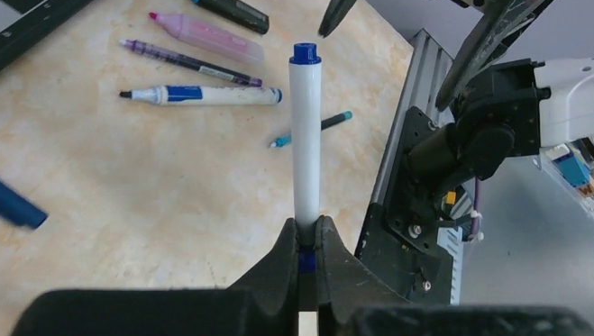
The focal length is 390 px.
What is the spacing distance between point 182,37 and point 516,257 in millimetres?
470

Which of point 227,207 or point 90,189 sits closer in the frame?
point 90,189

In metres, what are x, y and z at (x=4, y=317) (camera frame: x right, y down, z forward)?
(-0.143, 0.073, 0.192)

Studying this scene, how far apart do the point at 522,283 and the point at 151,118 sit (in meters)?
0.464

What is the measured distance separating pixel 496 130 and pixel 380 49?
0.815 feet

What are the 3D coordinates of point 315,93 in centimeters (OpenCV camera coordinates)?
(0.6, -2.3, 12.0)

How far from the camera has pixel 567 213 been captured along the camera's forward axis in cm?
65.2

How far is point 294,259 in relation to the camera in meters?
0.104

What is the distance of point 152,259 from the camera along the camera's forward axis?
0.243 metres

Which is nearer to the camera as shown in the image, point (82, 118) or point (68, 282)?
point (68, 282)

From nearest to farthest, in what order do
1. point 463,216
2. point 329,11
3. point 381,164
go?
point 329,11
point 381,164
point 463,216

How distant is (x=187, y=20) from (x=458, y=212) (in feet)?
1.150

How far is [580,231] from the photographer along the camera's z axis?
2.142ft

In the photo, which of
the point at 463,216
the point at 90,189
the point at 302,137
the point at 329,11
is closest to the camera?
the point at 302,137

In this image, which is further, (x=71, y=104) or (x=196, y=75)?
(x=196, y=75)

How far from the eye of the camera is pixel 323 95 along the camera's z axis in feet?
1.358

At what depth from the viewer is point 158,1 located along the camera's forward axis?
34.1cm

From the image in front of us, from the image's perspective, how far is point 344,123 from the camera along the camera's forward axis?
414mm

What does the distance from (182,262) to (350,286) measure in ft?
0.638

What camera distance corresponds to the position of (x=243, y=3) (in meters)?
0.383

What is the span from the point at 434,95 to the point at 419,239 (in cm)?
26.3

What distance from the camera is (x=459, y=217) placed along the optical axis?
17.48 inches

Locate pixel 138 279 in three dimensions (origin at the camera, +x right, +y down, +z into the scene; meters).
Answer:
(-0.095, 0.067, 0.234)
